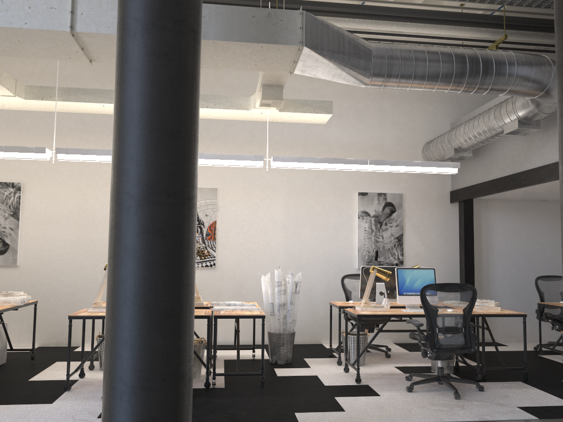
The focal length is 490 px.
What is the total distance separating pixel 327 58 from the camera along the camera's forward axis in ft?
13.1

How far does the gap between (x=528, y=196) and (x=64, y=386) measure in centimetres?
679

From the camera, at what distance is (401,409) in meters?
4.27

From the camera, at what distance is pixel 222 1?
237 inches

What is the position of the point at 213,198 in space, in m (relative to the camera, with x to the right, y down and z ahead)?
(-1.03, -0.30, 7.31)

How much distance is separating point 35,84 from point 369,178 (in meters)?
5.20

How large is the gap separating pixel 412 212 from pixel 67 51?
5.47m

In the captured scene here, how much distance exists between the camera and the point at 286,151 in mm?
7543

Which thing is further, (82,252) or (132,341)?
(82,252)

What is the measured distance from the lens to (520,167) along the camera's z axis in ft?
19.7

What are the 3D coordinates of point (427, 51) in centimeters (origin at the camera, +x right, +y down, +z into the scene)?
(124, -142, 415)

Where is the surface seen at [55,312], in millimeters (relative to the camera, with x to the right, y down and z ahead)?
(-3223, 1341, 6963)

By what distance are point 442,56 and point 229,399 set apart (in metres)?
3.58

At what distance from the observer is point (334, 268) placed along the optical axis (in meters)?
7.50

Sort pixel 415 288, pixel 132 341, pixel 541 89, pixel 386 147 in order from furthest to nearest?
1. pixel 386 147
2. pixel 415 288
3. pixel 541 89
4. pixel 132 341

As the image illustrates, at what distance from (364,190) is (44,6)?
5173 millimetres

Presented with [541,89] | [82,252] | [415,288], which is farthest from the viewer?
[82,252]

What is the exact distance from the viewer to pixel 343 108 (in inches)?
304

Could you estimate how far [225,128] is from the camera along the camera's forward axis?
294 inches

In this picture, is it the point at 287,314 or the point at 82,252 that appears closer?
the point at 287,314

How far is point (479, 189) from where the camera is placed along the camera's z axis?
22.8 ft

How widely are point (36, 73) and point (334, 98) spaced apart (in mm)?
4486
